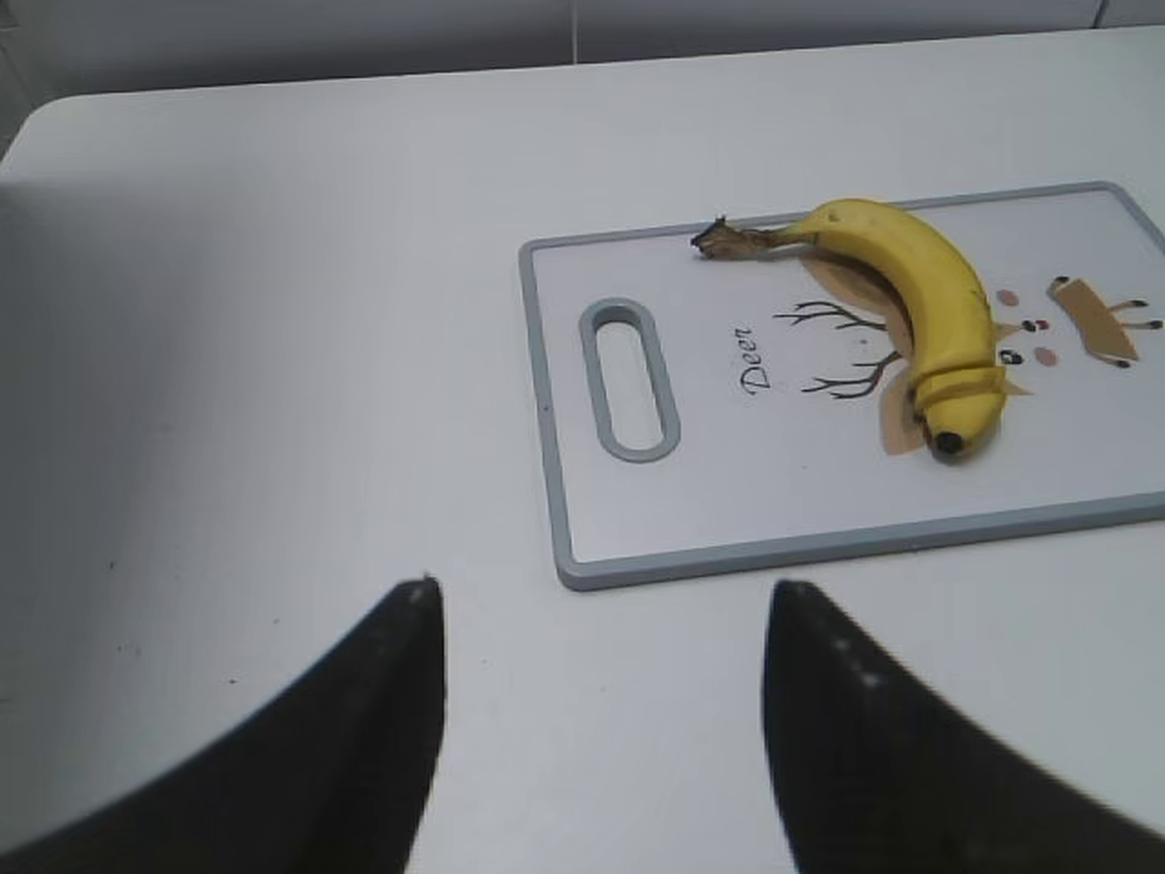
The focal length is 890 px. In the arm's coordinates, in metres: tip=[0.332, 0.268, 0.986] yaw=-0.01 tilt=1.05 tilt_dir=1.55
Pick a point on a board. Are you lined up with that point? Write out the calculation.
Board: pixel (729, 512)
Where the gripper would land if lowered vertically: below the image
Error right in the image ≈ 0.066 m
Error up in the image ≈ 0.169 m
Image right, in the arm's axes = (cos(yaw), sin(yaw)) = (cos(-0.01), sin(-0.01)) = (1.000, -0.010)
Image up, in the arm's axes = (-sin(yaw), cos(yaw)) = (0.010, 1.000)
Move = error right × image right + error up × image up = 0.066 × (1.000, -0.010) + 0.169 × (0.010, 1.000) = (0.068, 0.168) m
Target = tip + move = (0.332, 0.268) + (0.068, 0.168) = (0.400, 0.436) m
Distance to move = √(0.068² + 0.168²) = 0.181 m
Lined up (within 0.02 m)? 0.181 ≥ 0.02, so no
